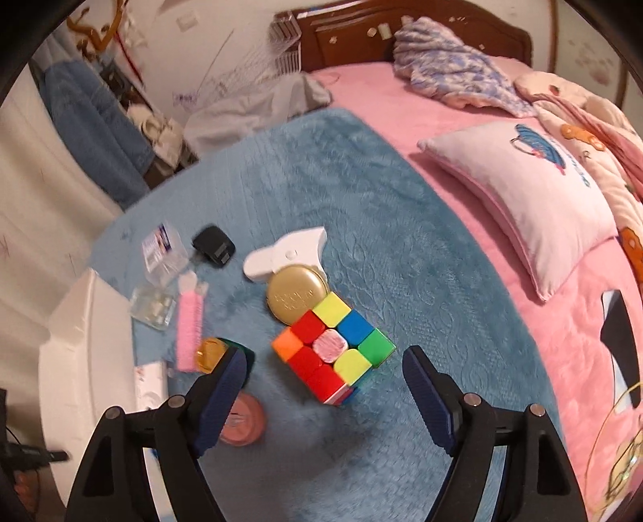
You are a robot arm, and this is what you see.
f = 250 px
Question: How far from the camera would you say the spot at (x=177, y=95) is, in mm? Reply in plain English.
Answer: Along the camera's viewing axis, the spot at (x=177, y=95) is 642 mm out.

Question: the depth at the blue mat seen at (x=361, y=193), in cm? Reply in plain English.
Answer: The blue mat seen at (x=361, y=193) is at a depth of 27.3 cm.

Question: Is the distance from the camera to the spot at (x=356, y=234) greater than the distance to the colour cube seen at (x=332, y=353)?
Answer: Yes

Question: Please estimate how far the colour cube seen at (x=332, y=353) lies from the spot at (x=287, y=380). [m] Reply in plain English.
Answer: The distance from the colour cube seen at (x=332, y=353) to the spot at (x=287, y=380) is 0.073 m.

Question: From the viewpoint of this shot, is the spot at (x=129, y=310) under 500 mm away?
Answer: Yes

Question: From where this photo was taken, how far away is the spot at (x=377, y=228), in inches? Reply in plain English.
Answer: Seen from the camera, the spot at (x=377, y=228) lies at a depth of 9.7 in.

